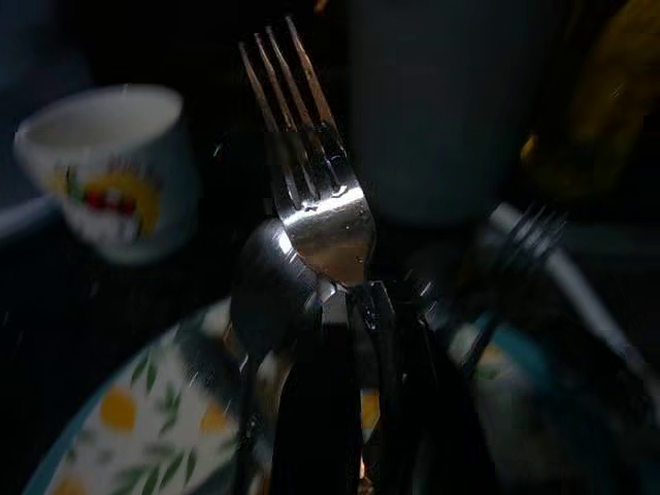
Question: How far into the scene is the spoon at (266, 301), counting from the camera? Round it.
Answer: 5 inches

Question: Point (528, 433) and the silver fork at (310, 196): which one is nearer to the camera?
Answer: the silver fork at (310, 196)

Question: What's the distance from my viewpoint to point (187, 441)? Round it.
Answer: 6 inches

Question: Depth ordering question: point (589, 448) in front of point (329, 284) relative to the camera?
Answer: no

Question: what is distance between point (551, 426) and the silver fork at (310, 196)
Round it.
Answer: 5 inches

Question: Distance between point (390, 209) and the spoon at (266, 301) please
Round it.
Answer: 7 inches

